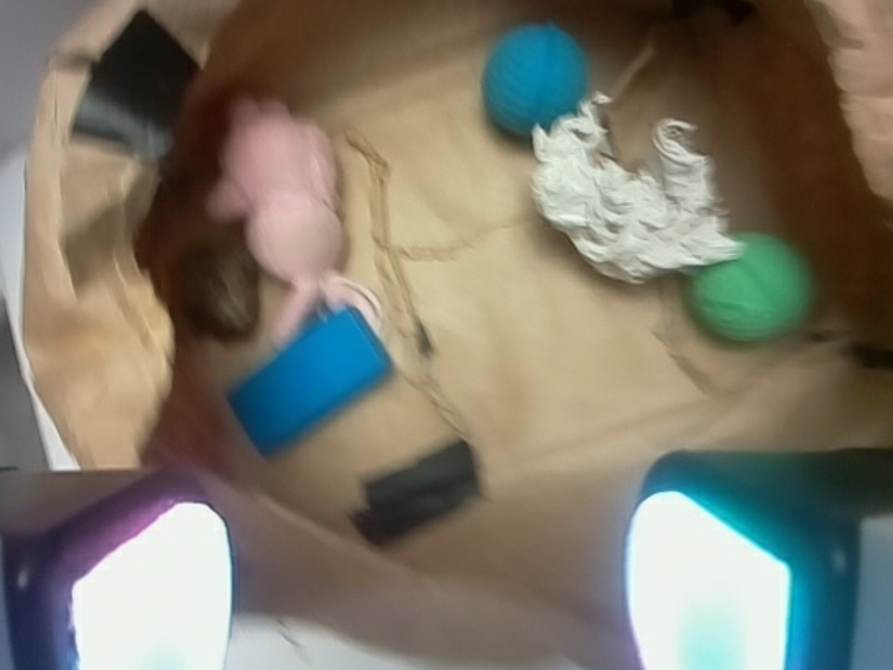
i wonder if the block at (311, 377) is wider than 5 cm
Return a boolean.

false

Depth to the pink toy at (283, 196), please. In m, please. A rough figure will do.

Its depth is about 0.19 m.

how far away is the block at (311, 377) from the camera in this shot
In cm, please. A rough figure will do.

I'd say 20 cm.

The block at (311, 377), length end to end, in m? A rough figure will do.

I make the block at (311, 377) about 0.06 m.

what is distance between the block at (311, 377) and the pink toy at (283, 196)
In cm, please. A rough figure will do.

About 7 cm apart.

